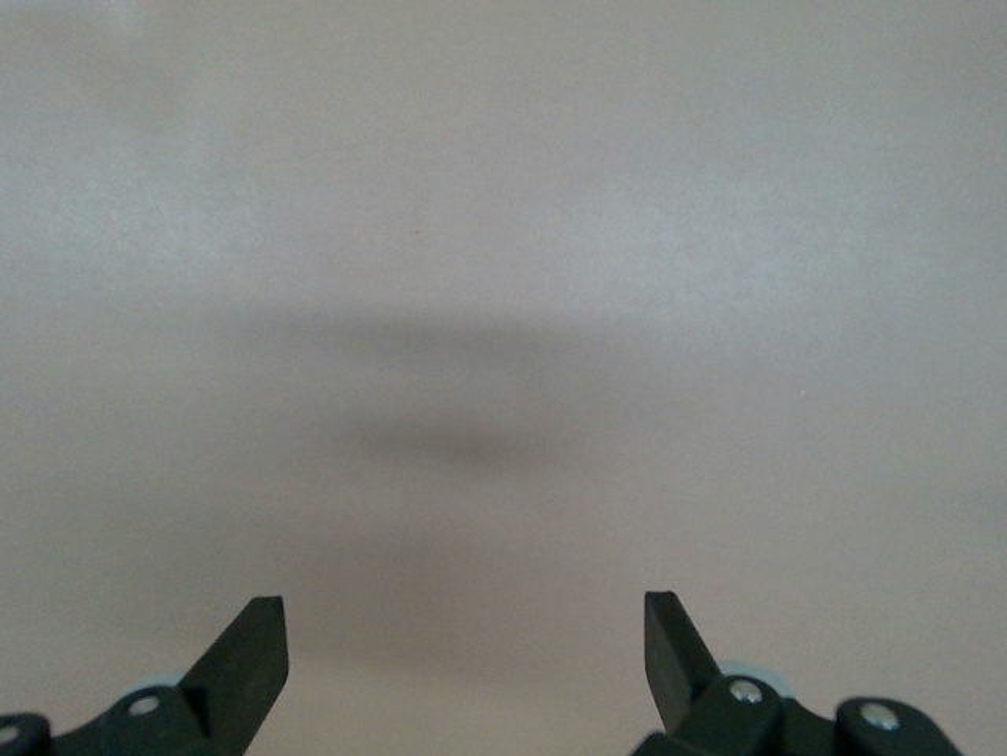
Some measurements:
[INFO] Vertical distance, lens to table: 50.9 centimeters
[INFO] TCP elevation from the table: 35.8 centimeters
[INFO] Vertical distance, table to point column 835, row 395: 0.0 centimeters
